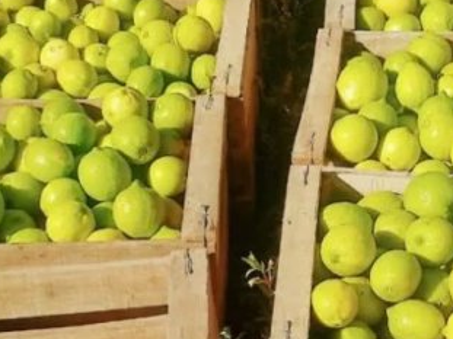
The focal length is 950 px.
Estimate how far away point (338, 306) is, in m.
2.44
